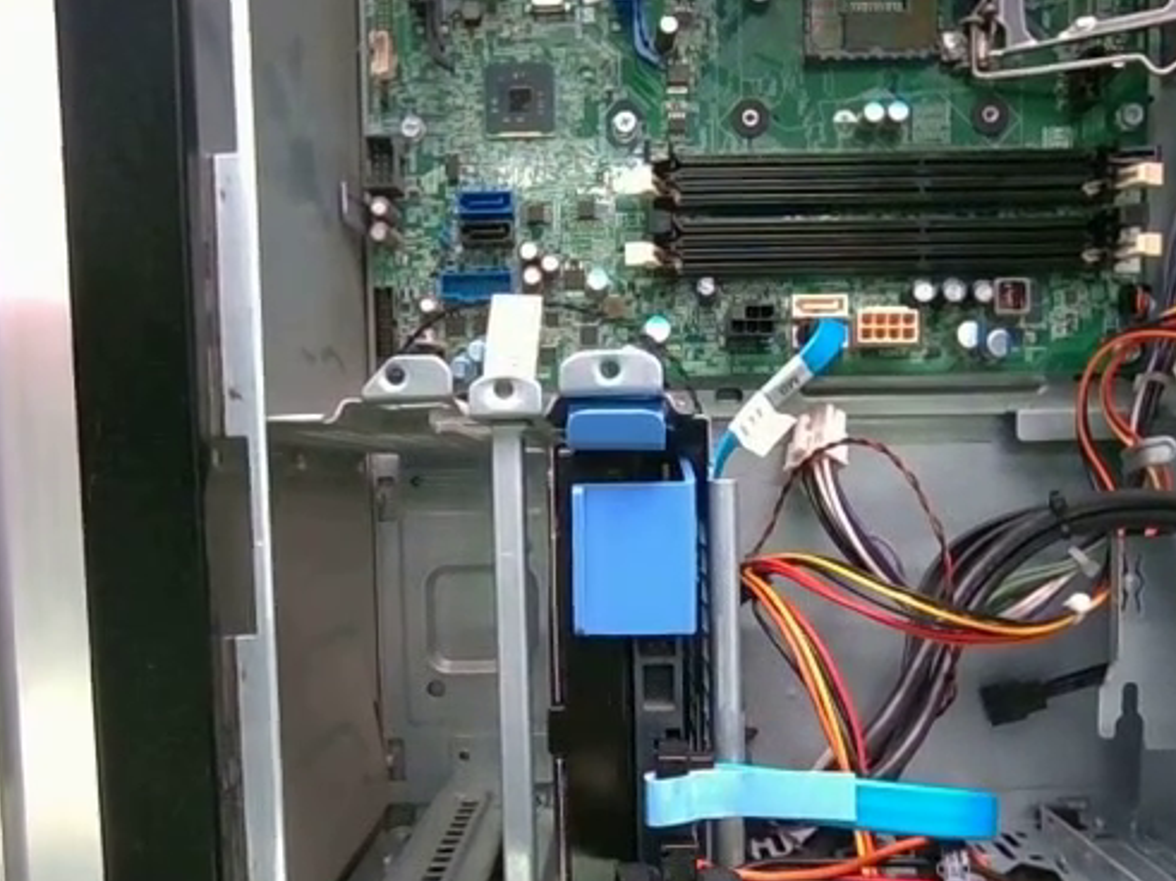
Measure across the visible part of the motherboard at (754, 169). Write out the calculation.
True size ≈ 23.5 cm
Opposite edges: (367, 169), (1153, 169)
Apparent size = 1153 − 367 = 786 px
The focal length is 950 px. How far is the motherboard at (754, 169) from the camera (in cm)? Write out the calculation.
Distance from the camera = focal length × true size / apparent size = 950 × 23.5 / 786 = 28.4 cm
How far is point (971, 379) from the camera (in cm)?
30.4
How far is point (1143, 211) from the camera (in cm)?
27.7
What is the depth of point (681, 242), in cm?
29.0
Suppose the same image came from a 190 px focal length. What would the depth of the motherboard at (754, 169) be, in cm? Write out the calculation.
Distance from the camera = focal length × true size / apparent size = 190 × 23.5 / 786 = 5.7 cm
